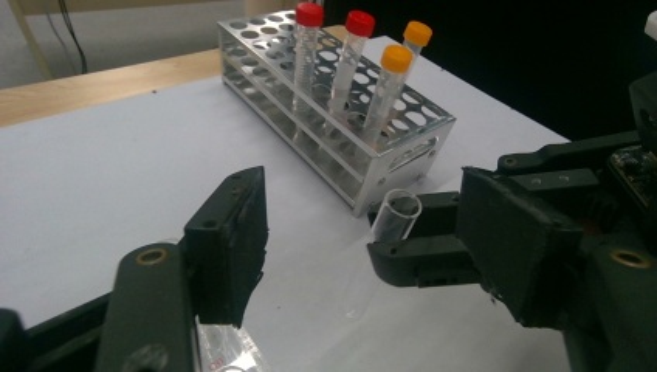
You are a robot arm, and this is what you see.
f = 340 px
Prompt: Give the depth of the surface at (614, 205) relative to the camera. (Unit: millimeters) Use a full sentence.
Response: The surface at (614, 205) sits 124 mm from the camera.

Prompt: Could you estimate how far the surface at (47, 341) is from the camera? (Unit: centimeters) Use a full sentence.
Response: The depth of the surface at (47, 341) is 5.9 cm.

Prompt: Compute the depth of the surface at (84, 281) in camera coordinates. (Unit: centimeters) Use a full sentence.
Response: The estimated depth of the surface at (84, 281) from the camera is 21.7 cm.

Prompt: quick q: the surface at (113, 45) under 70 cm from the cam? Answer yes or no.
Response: no

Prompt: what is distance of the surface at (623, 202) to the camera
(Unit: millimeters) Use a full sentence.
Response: The range from the camera to the surface at (623, 202) is 122 mm.

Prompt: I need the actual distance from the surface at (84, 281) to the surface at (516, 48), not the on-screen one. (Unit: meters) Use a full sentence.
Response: As the crow flies, the surface at (84, 281) to the surface at (516, 48) is 1.055 m.

